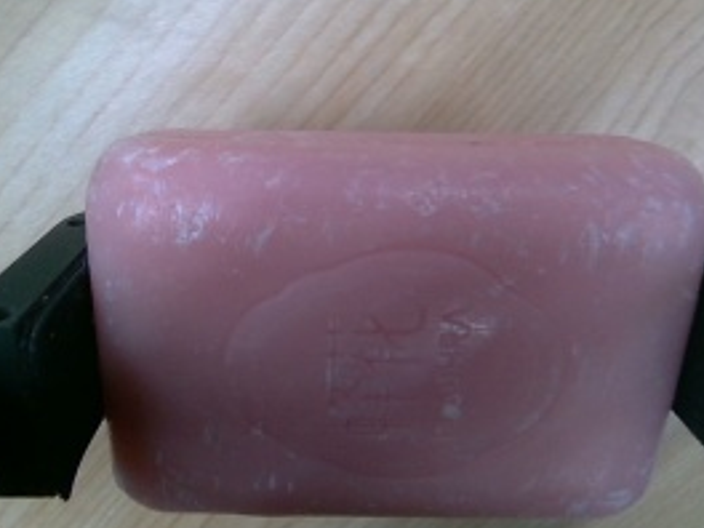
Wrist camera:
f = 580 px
> What is the depth value of the pink soap bar seen at <396, 302>?
7.0cm
> How much is the width of the pink soap bar seen at <396, 302>?
5.1cm
> Work out how long the pink soap bar seen at <396, 302> is.
7.7cm
